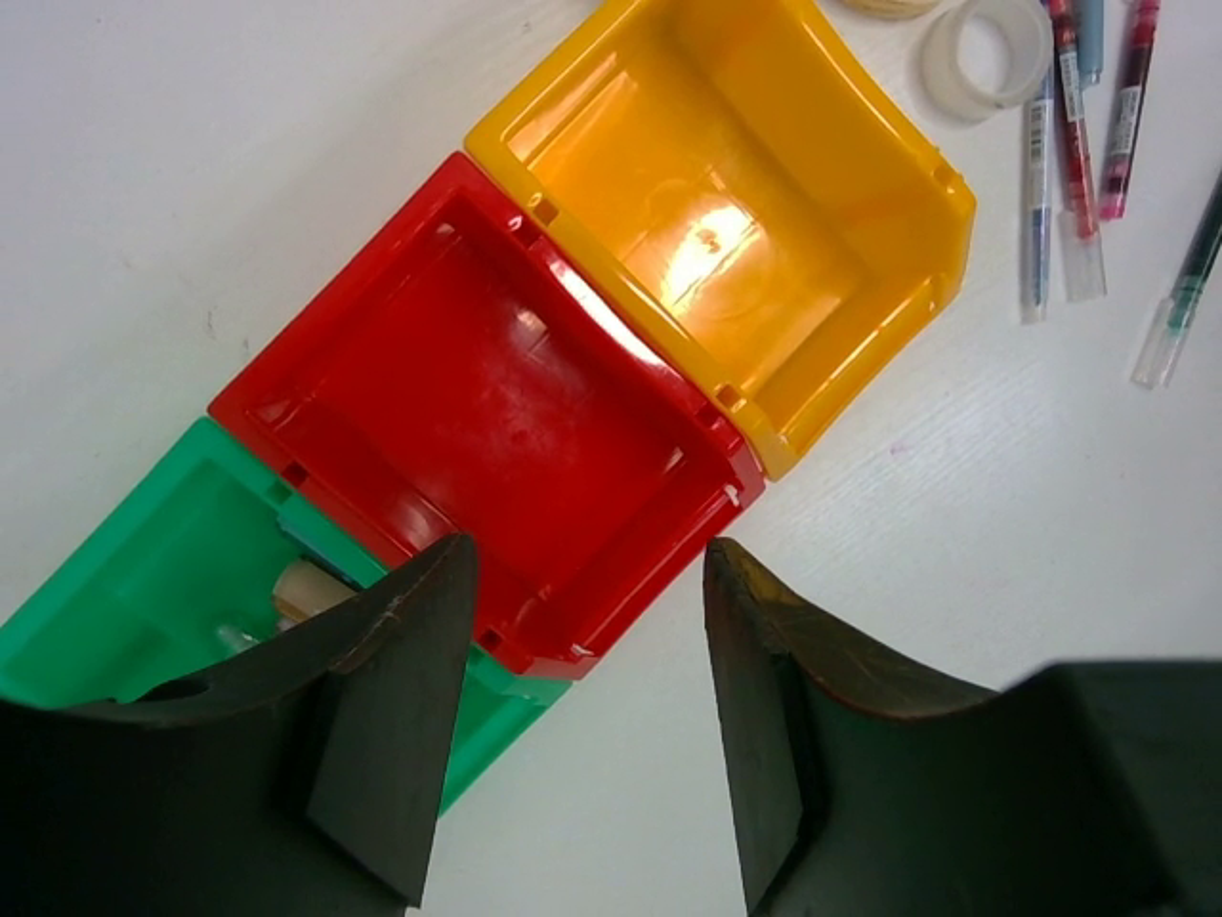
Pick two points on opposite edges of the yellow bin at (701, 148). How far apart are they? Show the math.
Actual size ≈ 11.7 cm
Edge pixels: (619, 308), (868, 77)
Apparent size = √((868 - 619)² + (308 - 77)²) = 340 px
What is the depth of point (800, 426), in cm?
30.4
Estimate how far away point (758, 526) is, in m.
0.359
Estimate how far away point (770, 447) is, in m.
0.286
